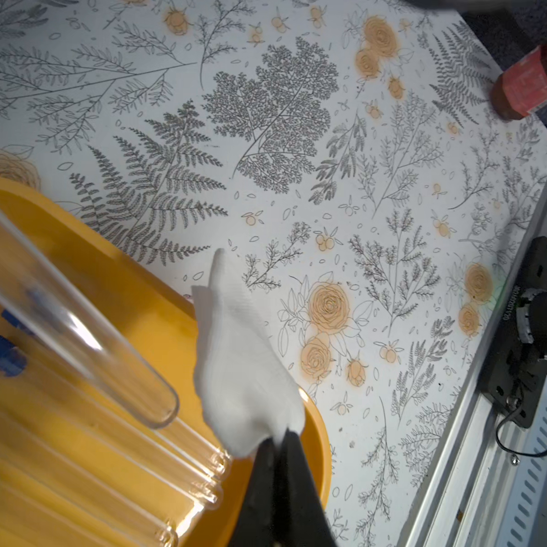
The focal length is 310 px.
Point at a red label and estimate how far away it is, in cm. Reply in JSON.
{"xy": [527, 86], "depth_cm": 33.9}
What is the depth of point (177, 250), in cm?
22.0
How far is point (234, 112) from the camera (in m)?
0.253
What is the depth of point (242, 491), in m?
0.206
